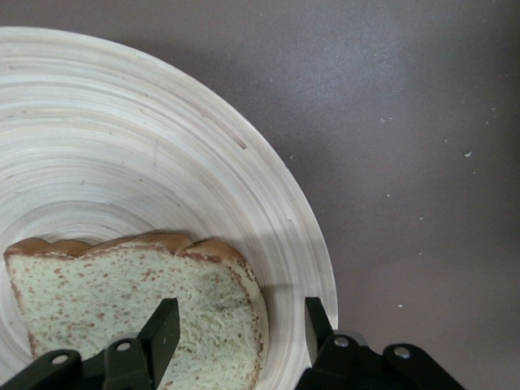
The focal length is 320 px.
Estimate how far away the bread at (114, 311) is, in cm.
18.7
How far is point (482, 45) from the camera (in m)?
0.181
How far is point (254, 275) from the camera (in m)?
0.175
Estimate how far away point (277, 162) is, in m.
0.148
